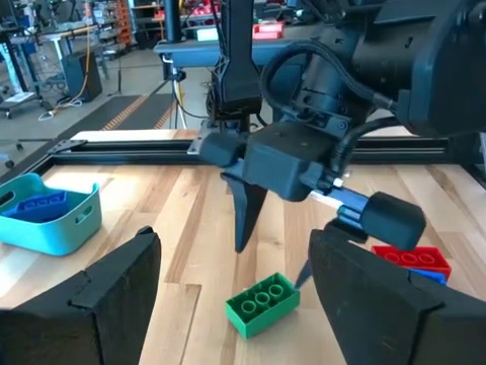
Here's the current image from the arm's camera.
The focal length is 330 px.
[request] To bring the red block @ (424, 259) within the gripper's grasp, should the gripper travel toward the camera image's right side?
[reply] yes
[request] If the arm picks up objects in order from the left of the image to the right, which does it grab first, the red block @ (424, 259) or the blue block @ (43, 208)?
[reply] the blue block
